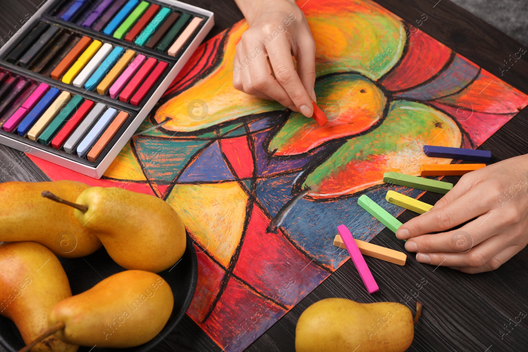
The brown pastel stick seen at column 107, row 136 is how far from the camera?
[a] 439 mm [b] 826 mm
[a]

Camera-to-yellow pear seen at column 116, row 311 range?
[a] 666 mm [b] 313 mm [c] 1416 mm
[b]

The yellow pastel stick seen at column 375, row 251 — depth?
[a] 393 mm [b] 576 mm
[a]

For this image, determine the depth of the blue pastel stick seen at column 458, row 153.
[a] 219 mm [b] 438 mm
[b]

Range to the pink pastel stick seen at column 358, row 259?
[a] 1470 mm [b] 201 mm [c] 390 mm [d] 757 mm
[c]

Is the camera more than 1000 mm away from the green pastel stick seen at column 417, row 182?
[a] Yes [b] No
[b]

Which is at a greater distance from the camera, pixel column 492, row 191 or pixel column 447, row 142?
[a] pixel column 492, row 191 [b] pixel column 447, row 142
[b]

